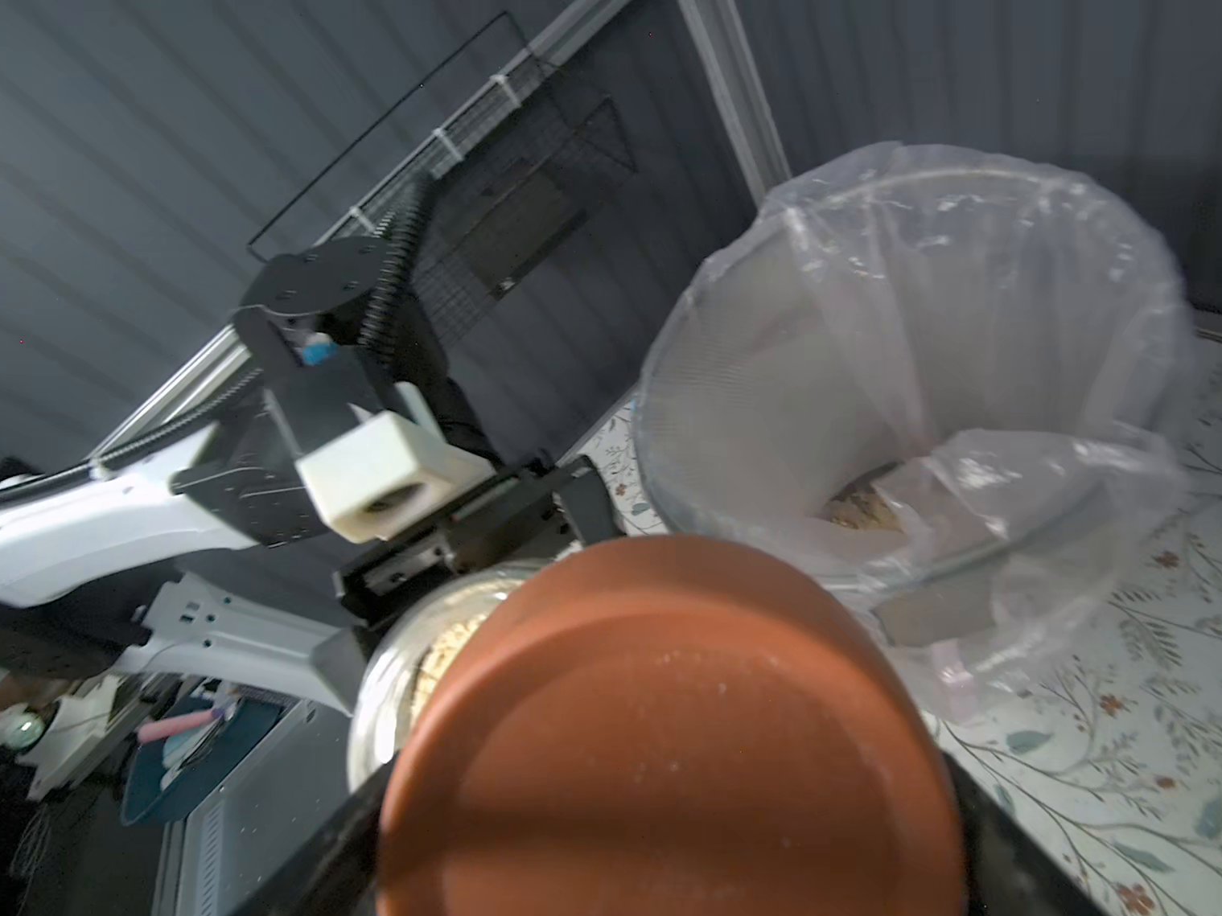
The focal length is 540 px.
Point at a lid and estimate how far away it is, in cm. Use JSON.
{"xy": [672, 778], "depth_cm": 7.2}
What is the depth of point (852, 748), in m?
0.071
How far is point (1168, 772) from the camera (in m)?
0.348
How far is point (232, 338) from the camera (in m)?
0.584
